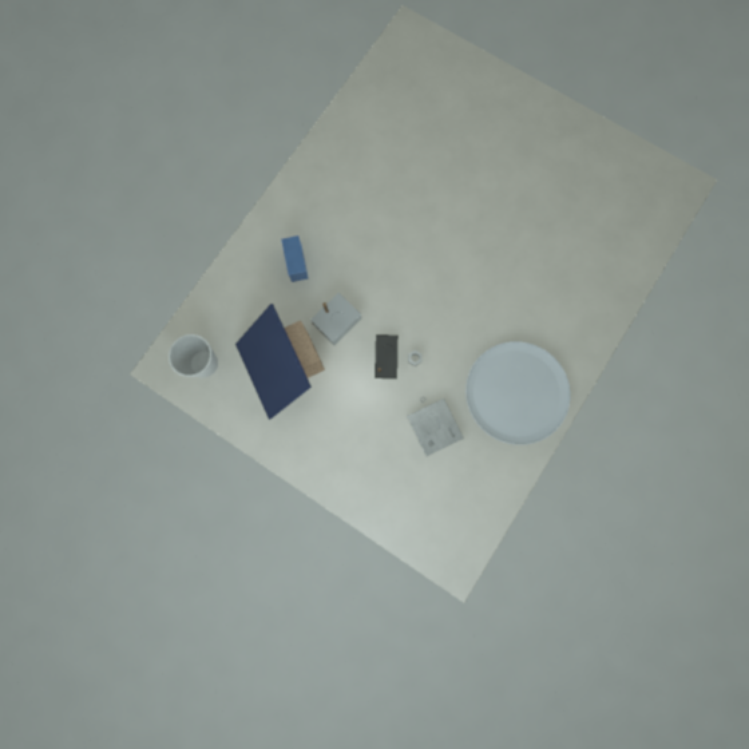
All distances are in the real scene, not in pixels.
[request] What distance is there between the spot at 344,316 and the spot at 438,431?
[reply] 10.9 in
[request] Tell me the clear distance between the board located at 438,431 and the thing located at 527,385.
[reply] 1.3 in
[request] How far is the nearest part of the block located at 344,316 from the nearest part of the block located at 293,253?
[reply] 2.8 in
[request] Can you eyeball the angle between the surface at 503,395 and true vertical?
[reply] 90°
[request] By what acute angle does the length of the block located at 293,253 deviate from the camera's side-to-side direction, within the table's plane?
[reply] 78°
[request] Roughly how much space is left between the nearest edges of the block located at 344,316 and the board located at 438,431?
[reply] 7.6 in
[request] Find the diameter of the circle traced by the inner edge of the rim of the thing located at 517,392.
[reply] 7.5 in
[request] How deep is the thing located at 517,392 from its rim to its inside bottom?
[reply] 0.4 in
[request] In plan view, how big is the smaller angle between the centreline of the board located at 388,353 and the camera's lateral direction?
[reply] 88°
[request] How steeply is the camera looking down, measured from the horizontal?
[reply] 80°
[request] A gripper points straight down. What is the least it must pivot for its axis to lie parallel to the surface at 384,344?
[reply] 84°
